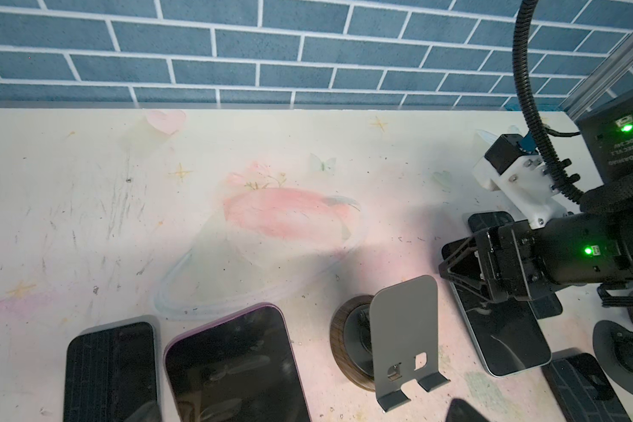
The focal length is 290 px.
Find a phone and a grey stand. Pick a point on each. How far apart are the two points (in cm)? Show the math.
Phone: at (231, 371), depth ≈ 16.9 cm
Grey stand: at (405, 303), depth ≈ 24.1 cm
Gap across the image ≈ 12.9 cm
Depth gap = 24.1 − 16.9 = 7.2 cm
Straight-line distance = √(gap across the image² + depth gap²) = √(12.9² + 7.2²) = 14.8 cm
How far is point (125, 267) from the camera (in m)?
0.308
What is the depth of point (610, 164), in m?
0.177
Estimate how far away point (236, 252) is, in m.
0.337
